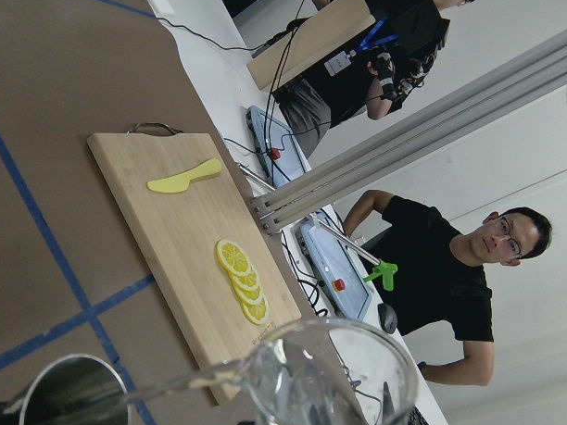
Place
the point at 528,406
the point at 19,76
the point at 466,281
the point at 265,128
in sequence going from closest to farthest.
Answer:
the point at 19,76 < the point at 265,128 < the point at 466,281 < the point at 528,406

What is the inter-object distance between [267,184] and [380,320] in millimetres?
621

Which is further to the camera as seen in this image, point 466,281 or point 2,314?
point 466,281

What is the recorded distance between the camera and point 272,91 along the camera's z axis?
4.650 feet

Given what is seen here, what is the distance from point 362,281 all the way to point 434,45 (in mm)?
683

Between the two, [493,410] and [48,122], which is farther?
[493,410]

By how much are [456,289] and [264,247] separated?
3.678ft

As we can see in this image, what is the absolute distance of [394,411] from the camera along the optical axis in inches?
6.36

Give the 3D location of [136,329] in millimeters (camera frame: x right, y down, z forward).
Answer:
(-145, 116, 426)

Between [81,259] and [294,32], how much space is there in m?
1.05

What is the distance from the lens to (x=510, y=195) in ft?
7.64

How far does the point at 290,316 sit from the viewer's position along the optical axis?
651mm

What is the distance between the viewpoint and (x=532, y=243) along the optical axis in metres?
1.43

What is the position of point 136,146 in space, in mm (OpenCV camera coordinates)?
(-177, -80, 520)

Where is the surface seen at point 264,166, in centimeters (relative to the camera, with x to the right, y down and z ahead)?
(-4.8, -11.8, 109.3)

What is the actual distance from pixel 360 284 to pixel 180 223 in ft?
2.68

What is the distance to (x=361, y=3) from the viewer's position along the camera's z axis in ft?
3.90

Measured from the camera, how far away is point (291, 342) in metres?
0.18

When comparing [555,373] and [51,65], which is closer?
[51,65]

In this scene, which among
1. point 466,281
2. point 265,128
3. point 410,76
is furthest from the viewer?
point 466,281

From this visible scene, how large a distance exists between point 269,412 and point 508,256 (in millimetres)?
1530

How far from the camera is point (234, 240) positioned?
2.007 ft

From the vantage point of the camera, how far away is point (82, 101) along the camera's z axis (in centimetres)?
50.6
